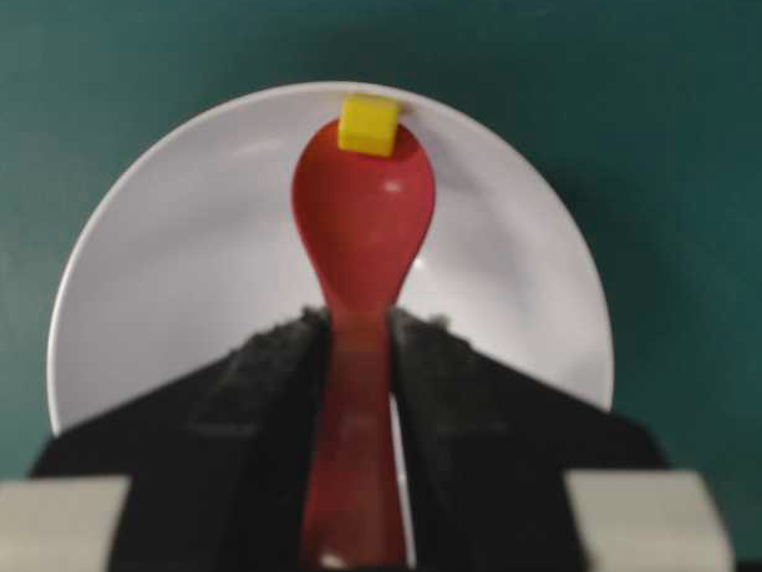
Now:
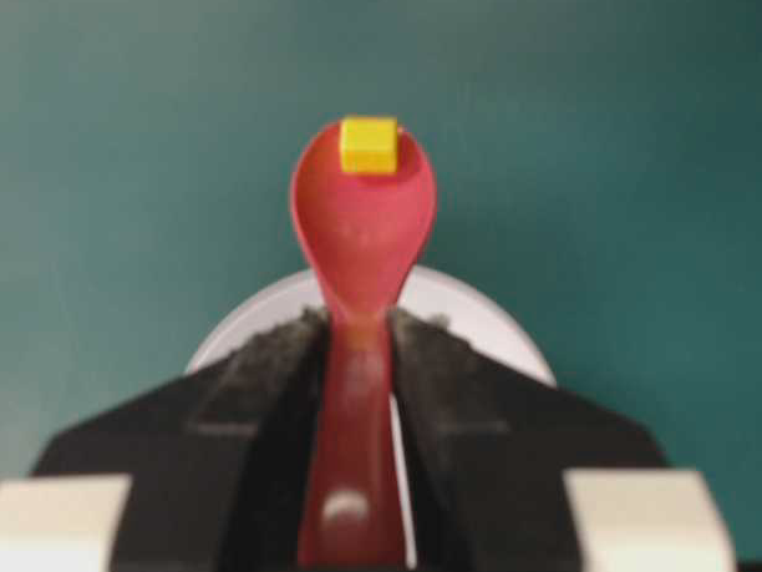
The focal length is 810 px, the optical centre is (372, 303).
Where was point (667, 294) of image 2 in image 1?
[732, 97]
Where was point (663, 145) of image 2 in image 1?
out of view
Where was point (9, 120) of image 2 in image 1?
out of view
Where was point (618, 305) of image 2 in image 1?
[664, 117]
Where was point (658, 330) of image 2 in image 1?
[717, 148]
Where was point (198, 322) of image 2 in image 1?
[114, 172]
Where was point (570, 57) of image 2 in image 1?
out of view
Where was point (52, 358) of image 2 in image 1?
out of view
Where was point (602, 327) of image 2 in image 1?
[641, 148]
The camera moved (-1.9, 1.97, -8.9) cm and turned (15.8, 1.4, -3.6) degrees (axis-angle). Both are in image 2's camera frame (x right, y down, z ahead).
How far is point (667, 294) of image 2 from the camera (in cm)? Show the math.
In image 1: (732, 97)
Lens distortion: small
With the camera's turn undone = (732, 97) rotated by (-15.8, -1.4, 3.6) degrees = (704, 347)
Disparity in y = 347 - 294 = 53 px
Pixels from centre = 347 - 303 = 44 px
Depth = (focal length * move down - pixels from centre * move ahead) / disparity = (810 * 1.97 - 44 * (-8.9)) / 53 = (1595.7 - (-391.6)) / 53 = 1987.3 / 53 = 37.5 cm
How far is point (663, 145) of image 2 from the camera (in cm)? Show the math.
In image 1: out of view, so can't triangulate
Depth by eye ~ 41.4 cm
